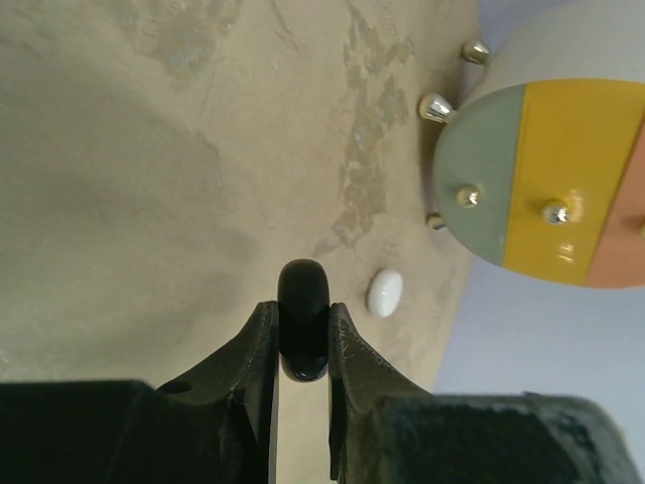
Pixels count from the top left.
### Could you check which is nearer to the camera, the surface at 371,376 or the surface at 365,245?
The surface at 371,376.

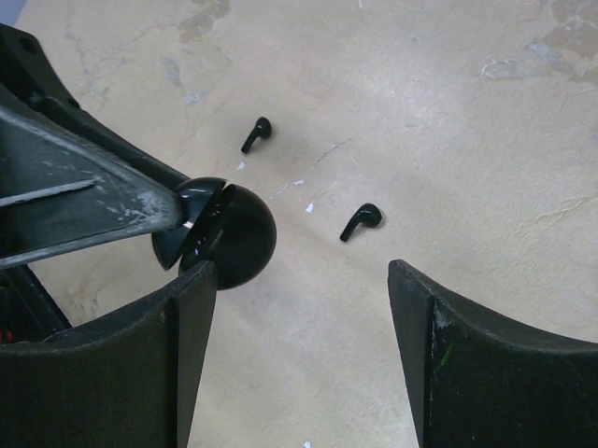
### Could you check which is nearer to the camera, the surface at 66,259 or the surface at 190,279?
The surface at 190,279.

